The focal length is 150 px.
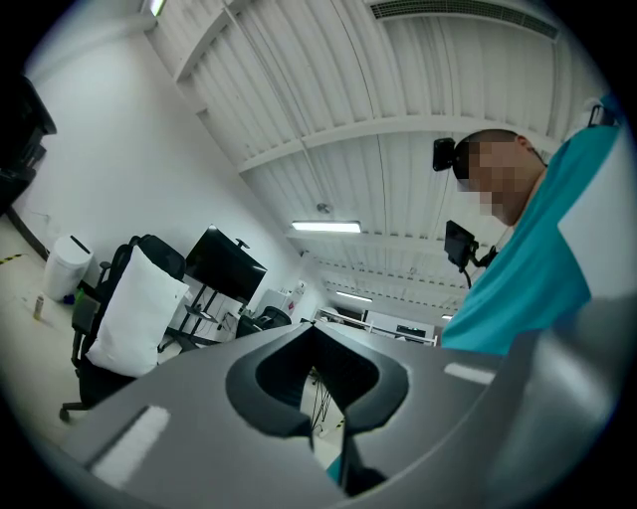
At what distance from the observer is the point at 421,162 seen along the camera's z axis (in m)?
1.24

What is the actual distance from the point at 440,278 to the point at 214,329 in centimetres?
437.6

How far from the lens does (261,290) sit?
2.90 metres

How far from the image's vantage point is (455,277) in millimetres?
2377

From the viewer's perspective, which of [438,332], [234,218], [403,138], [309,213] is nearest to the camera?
[403,138]

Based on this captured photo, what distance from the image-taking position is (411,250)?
81.42 inches

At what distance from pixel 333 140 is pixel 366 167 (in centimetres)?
51.4

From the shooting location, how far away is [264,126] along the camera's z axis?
4.991 feet

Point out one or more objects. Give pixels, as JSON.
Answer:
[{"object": "cushion", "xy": [134, 309]}]

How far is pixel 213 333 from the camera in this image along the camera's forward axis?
2.06 metres

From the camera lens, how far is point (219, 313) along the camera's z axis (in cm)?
214.9

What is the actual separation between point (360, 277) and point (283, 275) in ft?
6.18

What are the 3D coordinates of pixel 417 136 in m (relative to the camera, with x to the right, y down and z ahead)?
(0.952, -1.109, 1.061)

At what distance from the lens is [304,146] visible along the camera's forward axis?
1406 mm

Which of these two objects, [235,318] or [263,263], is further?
[263,263]

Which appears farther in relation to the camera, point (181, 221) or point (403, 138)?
point (181, 221)

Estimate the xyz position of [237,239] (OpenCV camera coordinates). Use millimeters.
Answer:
(-1194, -204, 2085)

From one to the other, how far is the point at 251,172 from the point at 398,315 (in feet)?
20.60
